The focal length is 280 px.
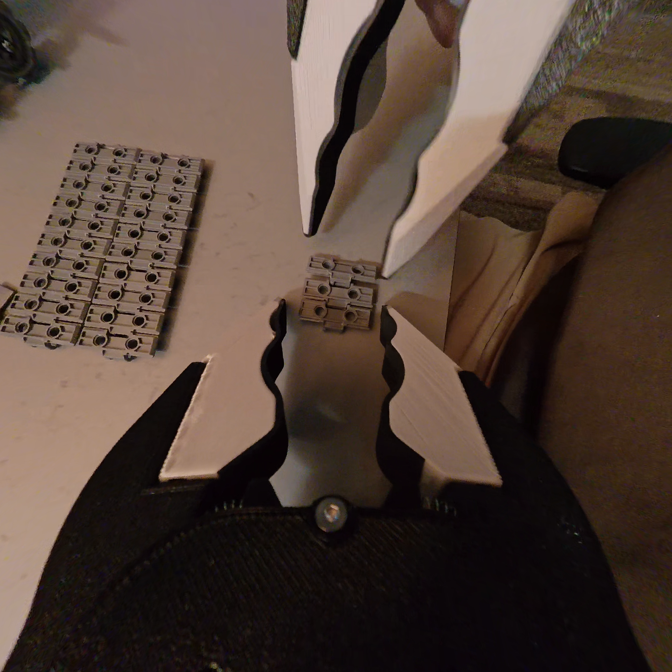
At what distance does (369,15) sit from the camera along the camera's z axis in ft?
0.286

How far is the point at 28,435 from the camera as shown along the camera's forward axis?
137 millimetres

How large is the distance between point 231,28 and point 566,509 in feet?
1.035

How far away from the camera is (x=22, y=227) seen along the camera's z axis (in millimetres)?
161

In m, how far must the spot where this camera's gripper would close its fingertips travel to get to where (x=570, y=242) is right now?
0.237

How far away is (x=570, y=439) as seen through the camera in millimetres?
130

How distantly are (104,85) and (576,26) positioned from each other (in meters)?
0.257

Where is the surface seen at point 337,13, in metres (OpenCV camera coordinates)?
(0.000, -0.103, 0.090)

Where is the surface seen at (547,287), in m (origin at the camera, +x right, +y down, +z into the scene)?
(0.129, -0.030, 0.172)

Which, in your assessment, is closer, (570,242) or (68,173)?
(68,173)

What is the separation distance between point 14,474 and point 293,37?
220 mm

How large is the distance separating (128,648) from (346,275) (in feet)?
0.475

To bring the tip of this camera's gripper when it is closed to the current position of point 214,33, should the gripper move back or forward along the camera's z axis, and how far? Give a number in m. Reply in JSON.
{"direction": "forward", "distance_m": 0.046}

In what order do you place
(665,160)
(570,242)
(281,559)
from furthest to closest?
1. (570,242)
2. (665,160)
3. (281,559)

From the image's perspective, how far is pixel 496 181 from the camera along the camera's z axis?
3.452 feet

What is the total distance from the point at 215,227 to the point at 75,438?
0.425 ft

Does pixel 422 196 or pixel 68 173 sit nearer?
pixel 422 196

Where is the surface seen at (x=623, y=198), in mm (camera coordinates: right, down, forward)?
(155, -74, 152)

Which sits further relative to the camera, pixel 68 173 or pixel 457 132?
pixel 68 173

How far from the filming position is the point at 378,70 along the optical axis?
124mm

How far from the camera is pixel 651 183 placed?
0.143 metres

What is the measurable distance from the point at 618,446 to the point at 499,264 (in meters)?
0.110

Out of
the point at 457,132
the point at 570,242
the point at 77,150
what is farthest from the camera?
the point at 570,242

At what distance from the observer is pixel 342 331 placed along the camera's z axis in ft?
0.502

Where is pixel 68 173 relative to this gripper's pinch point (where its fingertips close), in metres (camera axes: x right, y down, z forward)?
(-0.154, -0.079, 0.009)

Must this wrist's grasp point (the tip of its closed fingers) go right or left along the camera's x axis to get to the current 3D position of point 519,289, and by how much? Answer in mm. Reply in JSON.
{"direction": "right", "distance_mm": 113}

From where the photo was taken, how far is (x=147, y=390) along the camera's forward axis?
0.470ft
